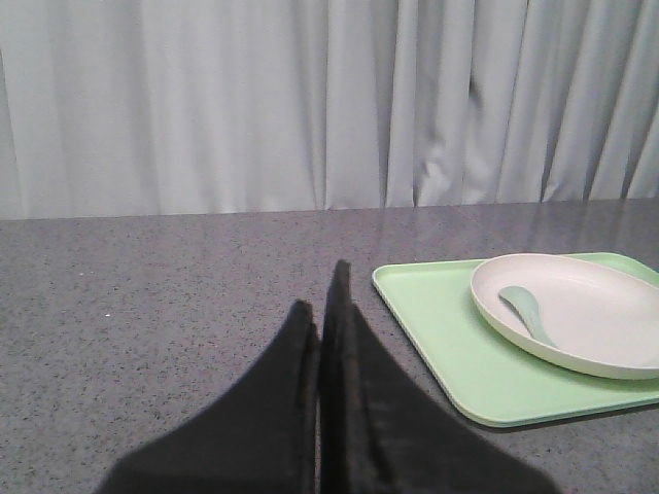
What's the camera depth reading for point (6, 186)? I need it in mm. No need to be exact. Return JSON. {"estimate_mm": 709}
Check the photo: how much farther is point (114, 47) than point (230, 314)? I need it in mm. No need to be exact. Return JSON. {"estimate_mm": 149}
Does point (548, 186) appear deeper in the image than point (277, 44)? Return JSON. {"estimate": true}
the depth at point (404, 357)? I need it in mm. No need to be exact. Return JSON. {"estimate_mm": 479}
